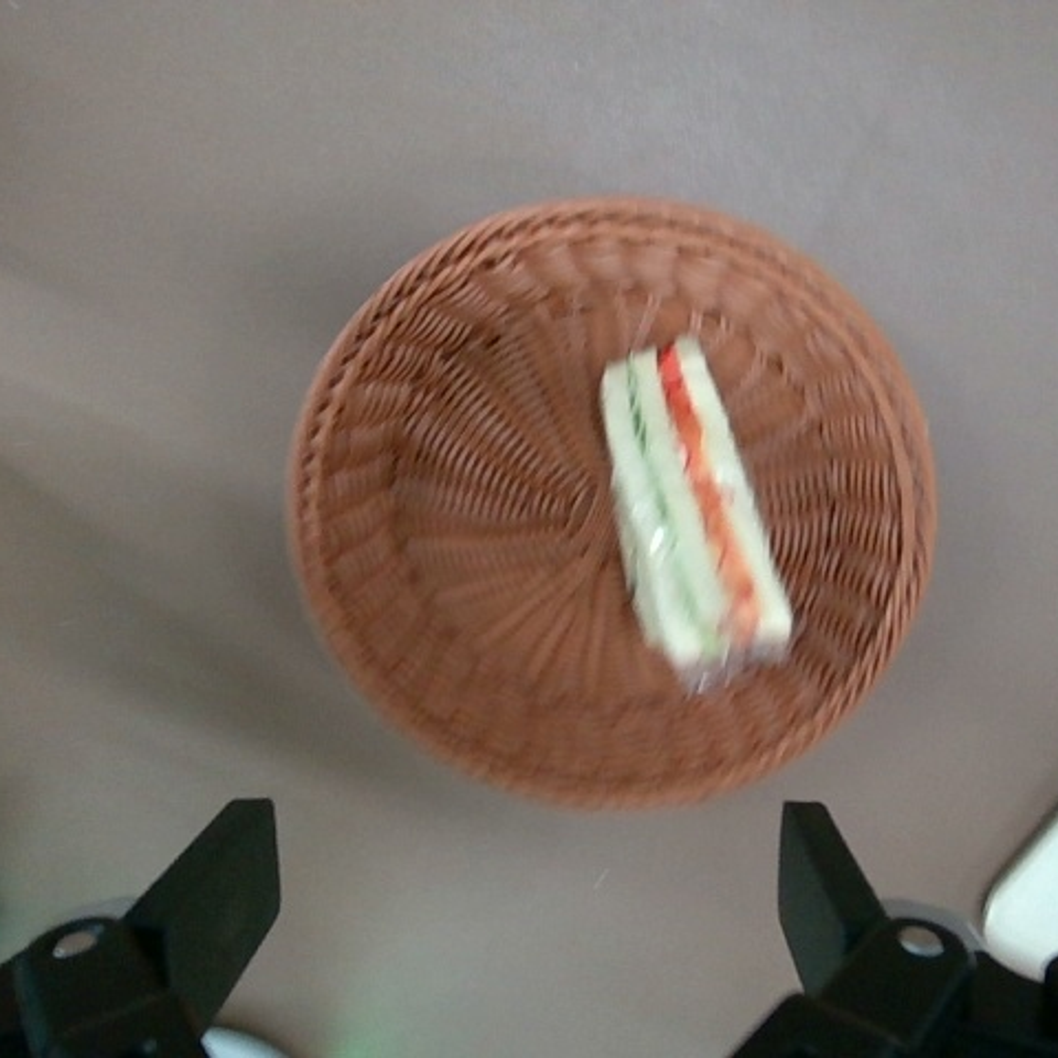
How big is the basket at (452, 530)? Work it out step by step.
True span ≈ 28.9 cm
Opposite edges: (292, 502), (933, 502)
Apparent span = 933 - 292 = 641 px
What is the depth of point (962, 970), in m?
0.10
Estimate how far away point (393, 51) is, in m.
0.37
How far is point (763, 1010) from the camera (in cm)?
55.9
